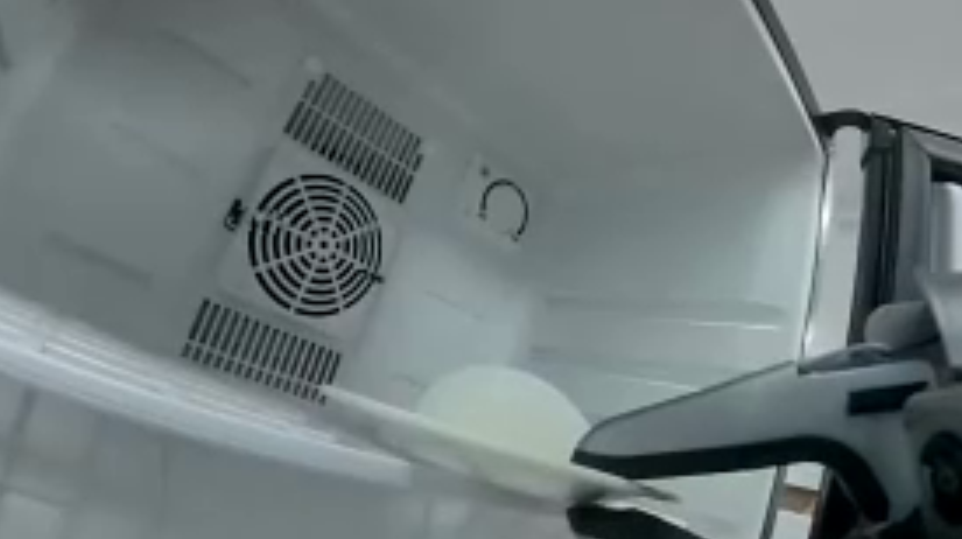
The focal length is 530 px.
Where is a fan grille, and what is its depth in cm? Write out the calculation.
Pixel: (316, 236)
Opposite edges: (316, 173), (316, 316)
Apparent size = 316 - 173 = 143 px
True size: about 8.2 cm
Depth = focal length * true size / apparent size = 530 * 8.2 / 143 = 30.4 cm
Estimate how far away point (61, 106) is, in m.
0.19
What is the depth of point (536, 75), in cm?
29.9
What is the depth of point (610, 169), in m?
0.37
